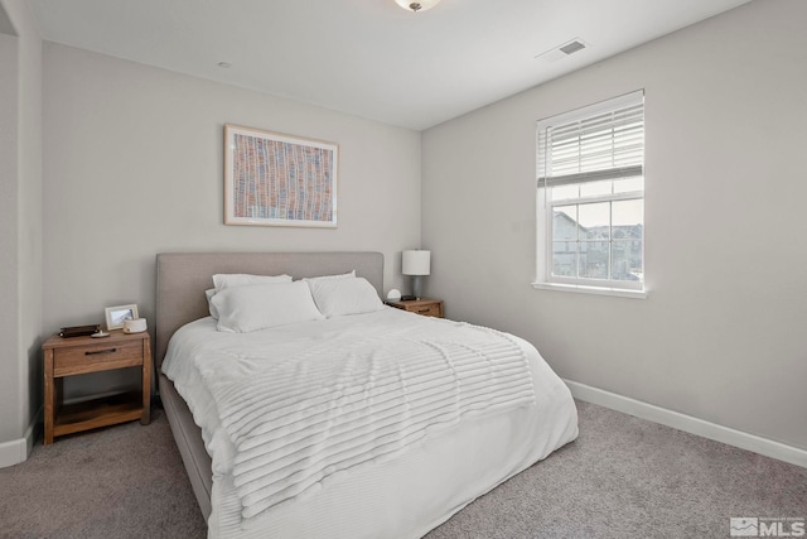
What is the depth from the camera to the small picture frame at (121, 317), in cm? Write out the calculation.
Opposite edges: (105, 319), (139, 314)
Real span parallel to the image plane ≈ 24.4 cm
Span in the image = √((139 - 105)² + (319 - 314)²) = 34 px
Focal length ≈ 390 px
Depth = focal length × real span / span in the image = 390 × 24.4 / 34 = 279.9 cm
